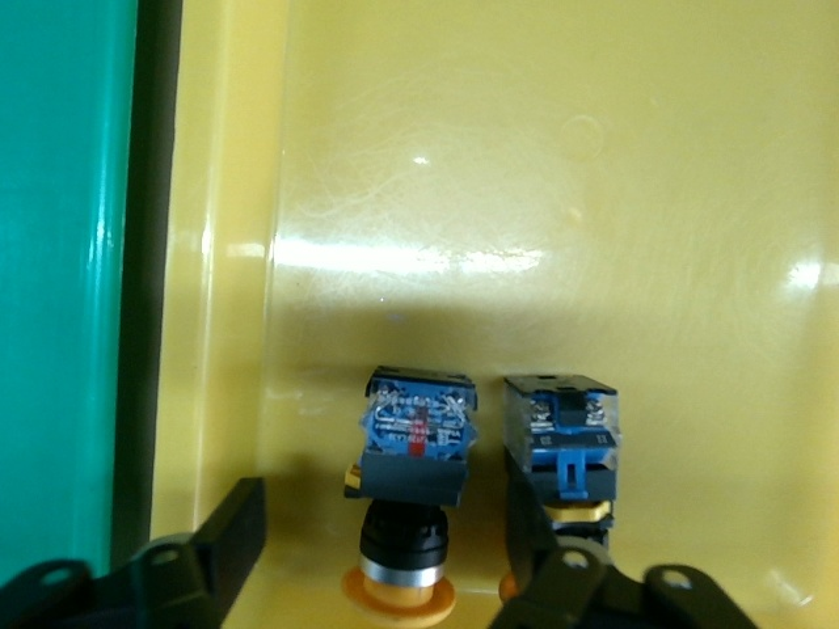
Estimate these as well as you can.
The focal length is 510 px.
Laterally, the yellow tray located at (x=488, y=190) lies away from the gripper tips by 3 cm right.
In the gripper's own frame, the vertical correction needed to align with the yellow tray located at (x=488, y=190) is 10 cm up.
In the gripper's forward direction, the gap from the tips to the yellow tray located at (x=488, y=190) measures 3 cm.
